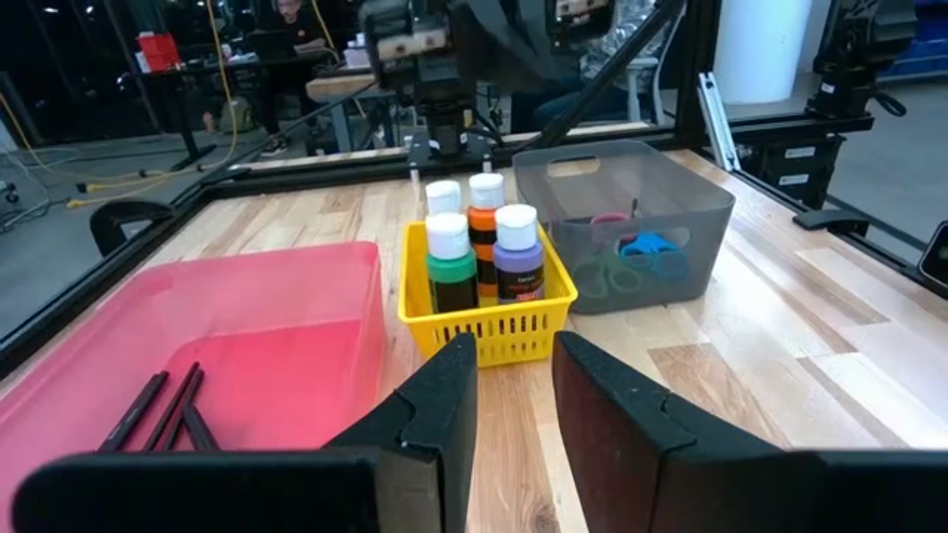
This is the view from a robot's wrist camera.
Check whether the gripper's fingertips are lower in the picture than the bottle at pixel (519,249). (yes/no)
yes
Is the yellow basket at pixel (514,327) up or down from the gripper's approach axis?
down
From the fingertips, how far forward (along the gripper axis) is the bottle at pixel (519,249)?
0.201 m
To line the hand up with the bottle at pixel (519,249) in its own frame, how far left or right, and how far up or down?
right: 0.016 m; down: 0.038 m
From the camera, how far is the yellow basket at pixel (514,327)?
0.311 m
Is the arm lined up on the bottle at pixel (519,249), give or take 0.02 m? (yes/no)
no
